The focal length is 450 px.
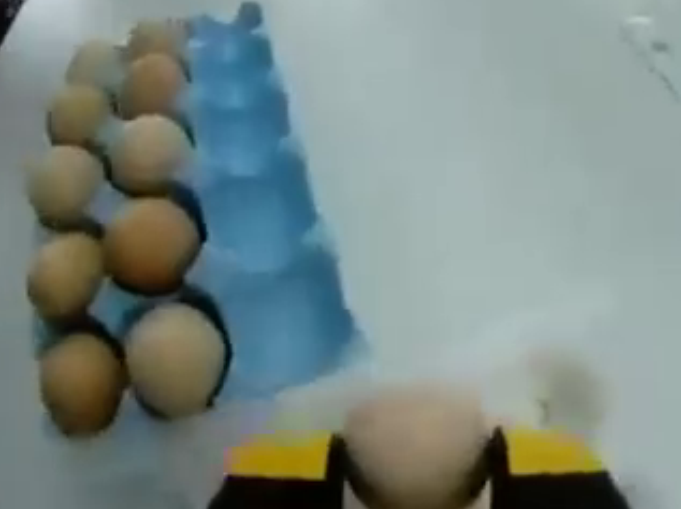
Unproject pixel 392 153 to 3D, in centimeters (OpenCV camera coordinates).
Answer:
(2.6, -5.1, 22.5)

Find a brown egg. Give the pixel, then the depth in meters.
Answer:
[413, 447], 0.097 meters

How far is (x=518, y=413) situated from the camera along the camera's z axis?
5.48 inches

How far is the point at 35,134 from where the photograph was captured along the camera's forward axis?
0.271 meters

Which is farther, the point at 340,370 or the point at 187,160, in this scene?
the point at 187,160

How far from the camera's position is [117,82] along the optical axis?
227mm

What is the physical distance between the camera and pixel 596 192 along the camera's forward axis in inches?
8.01

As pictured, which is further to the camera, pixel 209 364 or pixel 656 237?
pixel 656 237

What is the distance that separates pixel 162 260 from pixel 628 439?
18.5 centimetres

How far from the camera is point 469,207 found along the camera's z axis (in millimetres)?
206

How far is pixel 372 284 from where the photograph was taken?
17.6 cm

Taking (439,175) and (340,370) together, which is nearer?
(340,370)

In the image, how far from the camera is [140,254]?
0.161 m

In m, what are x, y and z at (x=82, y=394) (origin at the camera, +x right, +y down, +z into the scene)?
(-0.097, 0.052, 0.142)

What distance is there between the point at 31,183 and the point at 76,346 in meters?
0.089

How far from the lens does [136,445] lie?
14.6 cm

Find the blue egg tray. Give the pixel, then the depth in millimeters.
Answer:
(258,228), 185 millimeters

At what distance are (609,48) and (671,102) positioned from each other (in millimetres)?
62

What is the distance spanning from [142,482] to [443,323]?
12.9 centimetres
